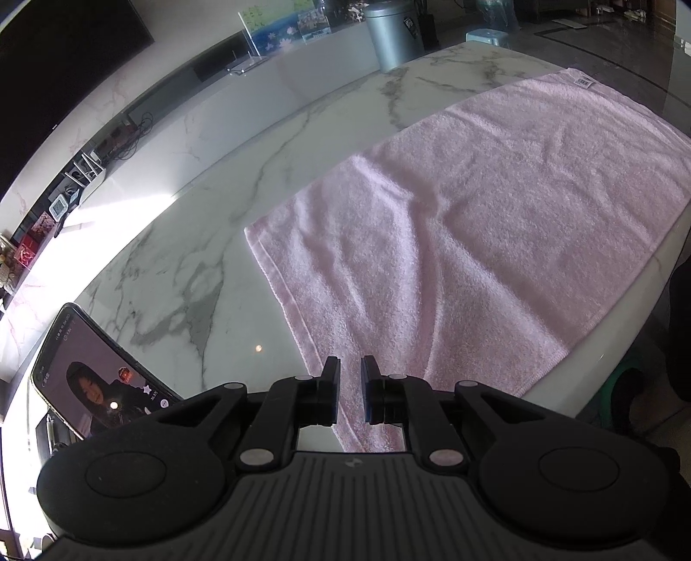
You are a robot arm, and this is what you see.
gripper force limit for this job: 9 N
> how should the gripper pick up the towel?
pinch an edge or corner and lift gently
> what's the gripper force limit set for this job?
9 N
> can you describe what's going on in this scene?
a pink towel is laid out with a few wrinkles on a marble-look table, with a black gripper at the near edge. a phone with its screen lit sits at the left. behind the table there's a ledge with assorted items and a dark screen.
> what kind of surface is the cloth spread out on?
a pale marble-look tabletop
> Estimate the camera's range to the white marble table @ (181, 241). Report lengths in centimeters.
40.1
